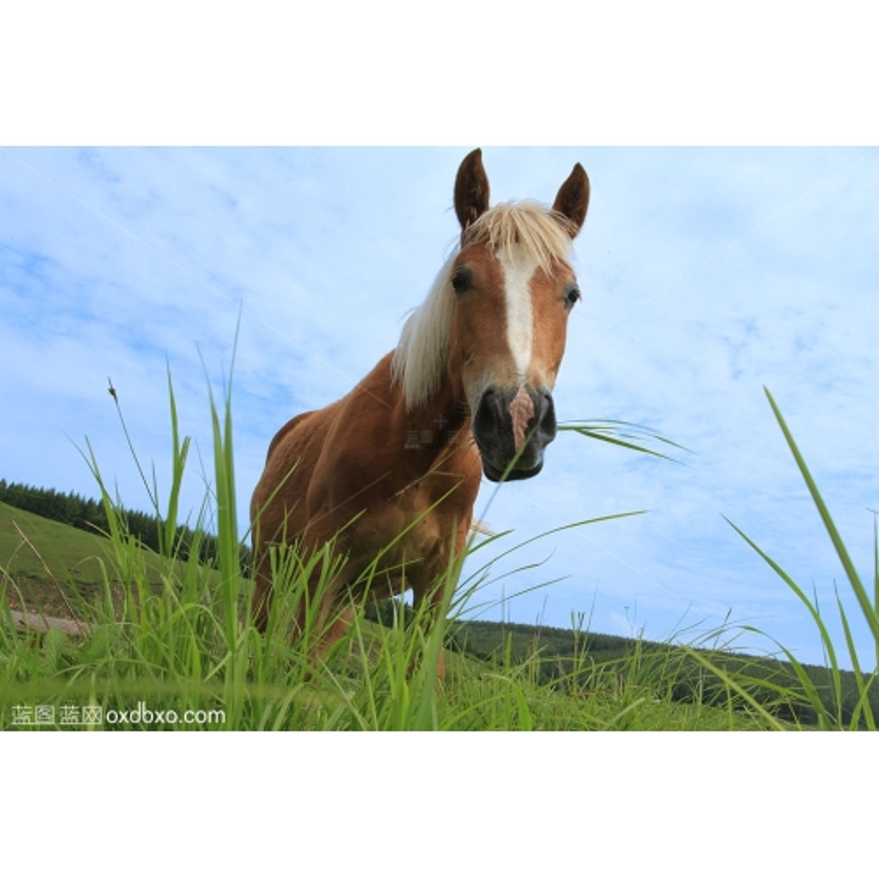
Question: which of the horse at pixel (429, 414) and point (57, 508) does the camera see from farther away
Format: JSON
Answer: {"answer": "horse at pixel (429, 414)"}

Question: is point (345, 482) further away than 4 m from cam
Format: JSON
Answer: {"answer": false}

